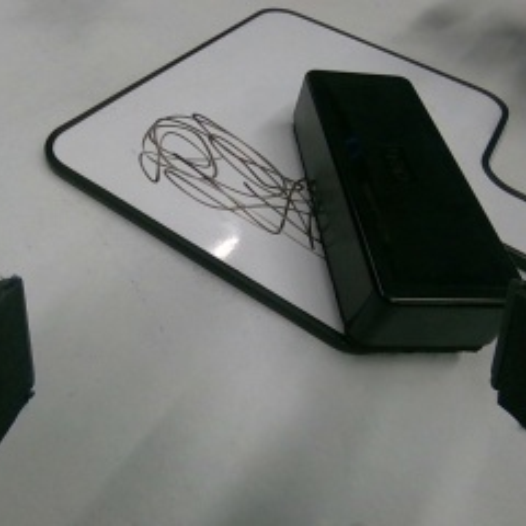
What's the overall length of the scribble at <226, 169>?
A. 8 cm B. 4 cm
A. 8 cm

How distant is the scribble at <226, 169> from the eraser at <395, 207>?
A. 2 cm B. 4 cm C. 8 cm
C. 8 cm

